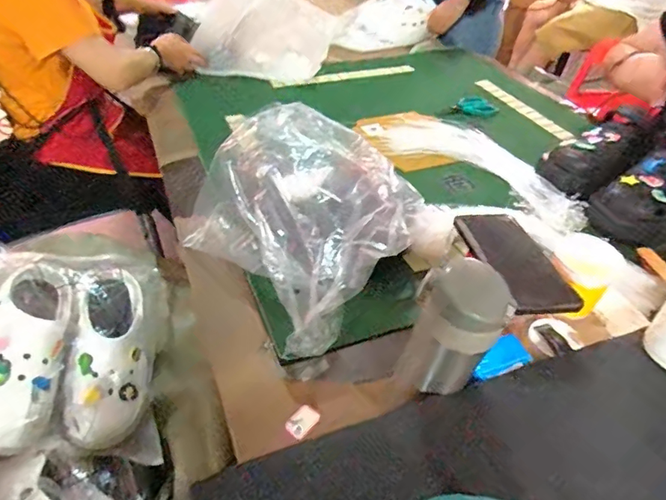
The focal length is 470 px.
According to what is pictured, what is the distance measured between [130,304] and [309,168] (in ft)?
1.061

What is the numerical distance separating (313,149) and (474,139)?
0.474 meters

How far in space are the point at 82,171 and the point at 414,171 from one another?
760 millimetres

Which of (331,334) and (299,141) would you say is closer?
(331,334)

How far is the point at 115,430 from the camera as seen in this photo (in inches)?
25.16

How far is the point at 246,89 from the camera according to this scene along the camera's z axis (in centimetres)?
108.6

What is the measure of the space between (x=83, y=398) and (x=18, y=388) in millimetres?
77

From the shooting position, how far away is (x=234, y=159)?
2.340 ft

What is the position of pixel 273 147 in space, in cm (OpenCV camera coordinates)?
(-8.8, -15.2, 69.2)

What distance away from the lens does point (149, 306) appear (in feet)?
2.387

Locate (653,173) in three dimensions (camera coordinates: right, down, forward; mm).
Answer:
(509, -123, 790)

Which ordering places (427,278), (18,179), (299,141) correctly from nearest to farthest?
(427,278) < (299,141) < (18,179)

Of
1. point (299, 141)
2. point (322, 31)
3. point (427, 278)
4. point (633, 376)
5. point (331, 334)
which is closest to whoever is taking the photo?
point (427, 278)

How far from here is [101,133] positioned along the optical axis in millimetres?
1030

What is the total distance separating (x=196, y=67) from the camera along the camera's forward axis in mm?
1112

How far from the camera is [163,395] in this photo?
678 millimetres

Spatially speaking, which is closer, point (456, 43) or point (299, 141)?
point (299, 141)

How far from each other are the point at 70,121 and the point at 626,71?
112.6 cm

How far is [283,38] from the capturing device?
1306mm

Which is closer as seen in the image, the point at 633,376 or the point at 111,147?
the point at 633,376

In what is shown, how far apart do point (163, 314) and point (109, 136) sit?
1.738ft

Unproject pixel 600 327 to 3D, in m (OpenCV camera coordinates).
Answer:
(0.315, 0.091, 0.591)

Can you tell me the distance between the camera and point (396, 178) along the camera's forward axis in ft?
1.972
